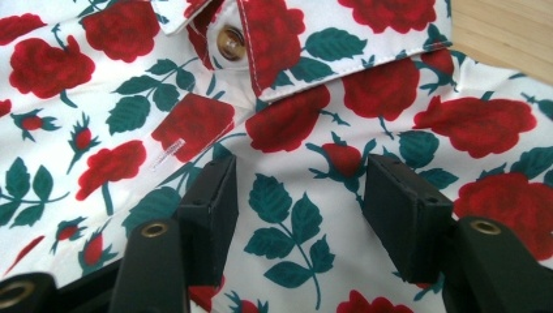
* **the spot at (458,155) camera distance:** 10.7 cm
* **the collar button at (231,43) distance from lens:** 10.8 cm
* **measured depth of the spot at (382,140):** 10.6 cm
* **Distance (the collar button at (231,43), the spot at (260,243)):** 7.6 cm
* **the spot at (453,283) distance from viewpoint:** 6.3 cm
* **the spot at (198,65) depth from viewpoint:** 12.3 cm
* **the spot at (453,283) distance from the spot at (382,140):** 5.5 cm
